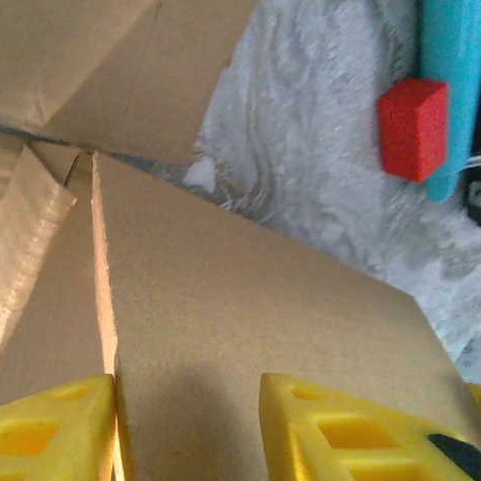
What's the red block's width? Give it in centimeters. around 4 cm
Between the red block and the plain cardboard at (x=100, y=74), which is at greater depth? the red block
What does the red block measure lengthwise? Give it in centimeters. around 7 cm
